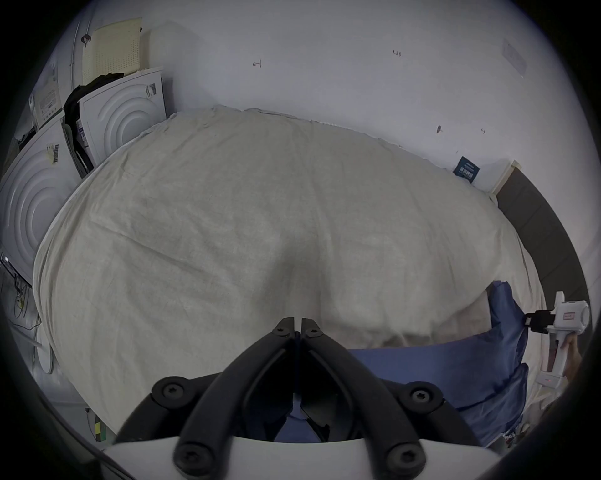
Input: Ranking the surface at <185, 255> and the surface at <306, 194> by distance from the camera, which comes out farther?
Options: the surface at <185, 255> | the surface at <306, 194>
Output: the surface at <306, 194>
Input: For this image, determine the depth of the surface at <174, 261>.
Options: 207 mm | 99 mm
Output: 207 mm
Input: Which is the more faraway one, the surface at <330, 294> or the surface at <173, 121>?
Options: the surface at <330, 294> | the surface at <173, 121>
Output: the surface at <173, 121>
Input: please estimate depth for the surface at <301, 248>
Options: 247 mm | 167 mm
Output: 247 mm
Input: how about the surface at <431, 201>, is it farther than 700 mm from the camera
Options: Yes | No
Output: No
